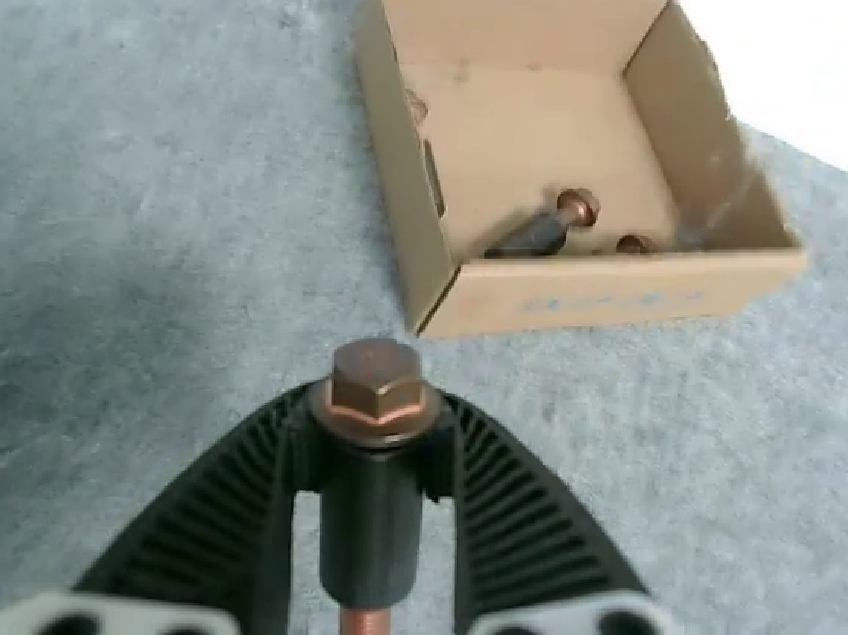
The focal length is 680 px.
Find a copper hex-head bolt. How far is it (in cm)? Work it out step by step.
Pixel: (375, 400)
Endpoints: (320, 421), (421, 369)
Size in pixels = √((421 - 320)² + (421 - 369)²) = 114 px
Real size ≈ 1.8 cm
Depth = focal length · real size / size in pixels = 680 · 1.8 / 114 = 10.7 cm
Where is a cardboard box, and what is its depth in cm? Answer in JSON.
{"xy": [516, 88], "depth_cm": 35.5}
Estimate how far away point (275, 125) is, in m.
0.301
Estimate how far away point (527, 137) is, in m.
0.340
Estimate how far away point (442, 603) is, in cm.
22.2
